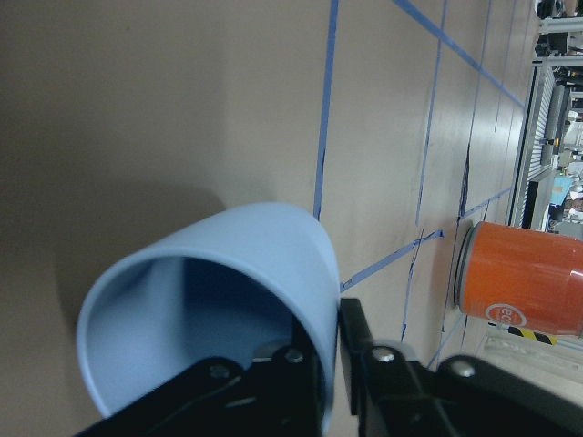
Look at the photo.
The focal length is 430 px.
1. How far are the spot at pixel 146,204 and the spot at pixel 385,160 from each other, in centimetres?
~25.9 centimetres.
2. How far is the spot at pixel 123,18 from where the picture was taken, in centimetres?
~15.4 centimetres.
3. How far from the camera would you say the spot at pixel 385,160 is, in centimetres?
~38.8 centimetres.
4. Which of the two, the spot at pixel 44,413 or the spot at pixel 357,380, is further from the camera?
The spot at pixel 44,413.
